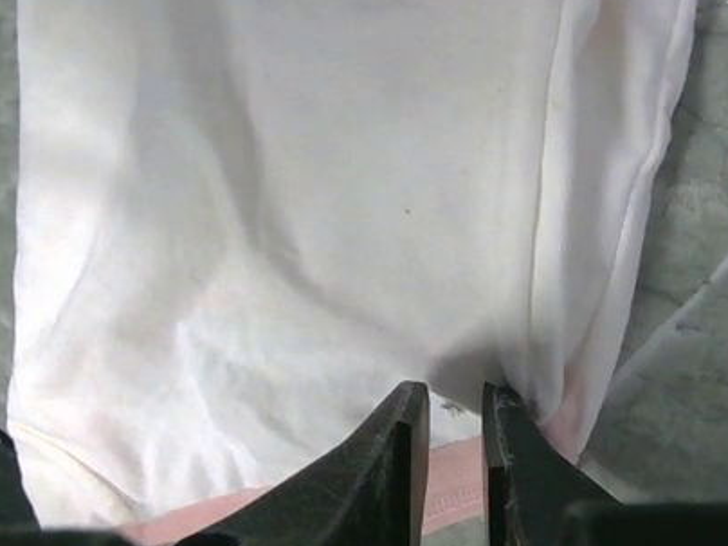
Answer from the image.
Distance of the spot at column 217, row 312 from the lens?
[A] 193 mm [B] 312 mm
[A]
Distance of the spot at column 346, row 507 from the lens?
[A] 50 mm [B] 87 mm
[B]
Distance of the spot at column 325, row 418 from the lens?
[A] 180 mm [B] 343 mm
[A]
Distance of the spot at column 485, row 119 from the lens?
[A] 271 mm [B] 133 mm
[B]
Distance of the spot at column 660, row 8 from the lens?
[A] 109 mm [B] 218 mm [C] 55 mm [D] 437 mm
[A]
Distance of the spot at column 629, row 492 from the lens?
[A] 140 mm [B] 73 mm
[A]
Checking: how far is the spot at column 325, row 418 from the spot at column 455, row 199?
[A] 28 mm [B] 100 mm [C] 65 mm [D] 42 mm
[C]
